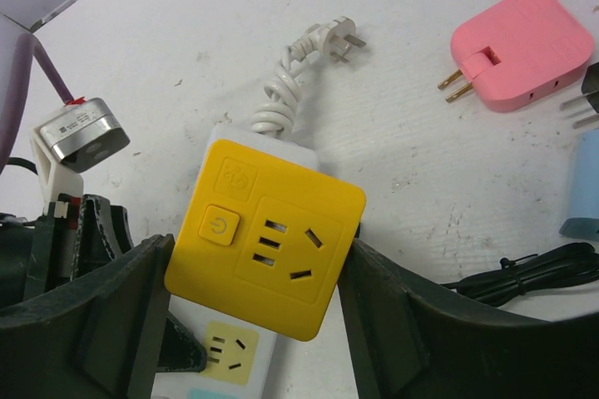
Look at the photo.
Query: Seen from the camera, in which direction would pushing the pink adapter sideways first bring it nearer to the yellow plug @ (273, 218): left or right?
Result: left
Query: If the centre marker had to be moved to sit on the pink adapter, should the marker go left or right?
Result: right
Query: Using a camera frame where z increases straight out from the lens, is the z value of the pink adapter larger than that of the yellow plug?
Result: yes
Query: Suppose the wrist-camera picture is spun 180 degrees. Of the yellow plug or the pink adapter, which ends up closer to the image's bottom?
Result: the pink adapter
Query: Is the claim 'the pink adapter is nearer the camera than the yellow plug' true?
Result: no
